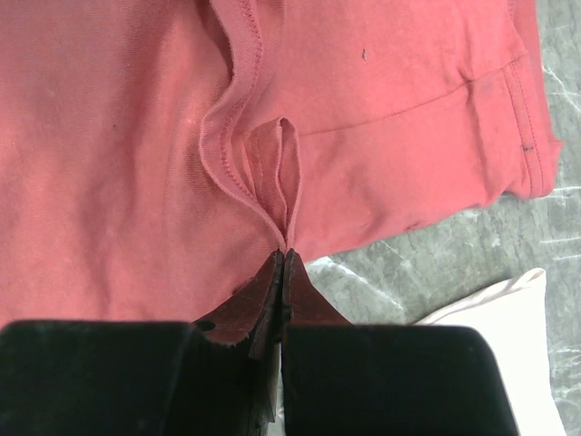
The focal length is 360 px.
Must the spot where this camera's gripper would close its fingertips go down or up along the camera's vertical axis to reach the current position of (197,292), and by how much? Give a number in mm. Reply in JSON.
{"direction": "down", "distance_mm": 22}

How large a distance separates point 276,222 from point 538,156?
0.613ft

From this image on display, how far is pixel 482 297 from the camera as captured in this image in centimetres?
26.4

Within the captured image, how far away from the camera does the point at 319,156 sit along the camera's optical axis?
202 mm

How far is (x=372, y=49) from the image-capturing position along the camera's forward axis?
194mm

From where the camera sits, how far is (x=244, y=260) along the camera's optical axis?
188mm

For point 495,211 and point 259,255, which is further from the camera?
point 495,211

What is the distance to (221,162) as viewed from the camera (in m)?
0.17

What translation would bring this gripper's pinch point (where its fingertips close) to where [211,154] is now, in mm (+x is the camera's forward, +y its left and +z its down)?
(23, 36, -48)

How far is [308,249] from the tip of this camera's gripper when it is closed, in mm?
63

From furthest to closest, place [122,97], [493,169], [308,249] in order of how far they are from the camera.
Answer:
[493,169], [308,249], [122,97]

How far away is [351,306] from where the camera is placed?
9.73 inches

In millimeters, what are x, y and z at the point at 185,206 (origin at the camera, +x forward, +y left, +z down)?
(179, 56, -5)

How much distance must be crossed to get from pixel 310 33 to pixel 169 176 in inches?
4.04

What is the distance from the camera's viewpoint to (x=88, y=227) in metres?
0.17

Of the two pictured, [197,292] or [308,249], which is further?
[308,249]

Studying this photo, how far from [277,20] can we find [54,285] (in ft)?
0.55

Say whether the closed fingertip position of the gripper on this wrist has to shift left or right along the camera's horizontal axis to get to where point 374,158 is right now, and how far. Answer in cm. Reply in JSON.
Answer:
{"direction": "right", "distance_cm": 5.1}

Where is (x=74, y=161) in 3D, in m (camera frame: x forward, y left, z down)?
(0.167, 0.105, -0.026)

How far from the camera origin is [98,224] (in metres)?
0.18

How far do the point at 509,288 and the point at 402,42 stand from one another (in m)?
0.19

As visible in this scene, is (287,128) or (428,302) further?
(428,302)

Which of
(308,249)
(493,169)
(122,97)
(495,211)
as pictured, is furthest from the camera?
(495,211)

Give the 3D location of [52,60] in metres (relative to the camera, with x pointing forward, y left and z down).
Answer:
(0.155, 0.108, -0.068)

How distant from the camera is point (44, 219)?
16.7 centimetres

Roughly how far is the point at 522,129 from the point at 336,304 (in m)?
0.17

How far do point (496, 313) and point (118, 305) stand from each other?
0.793 feet
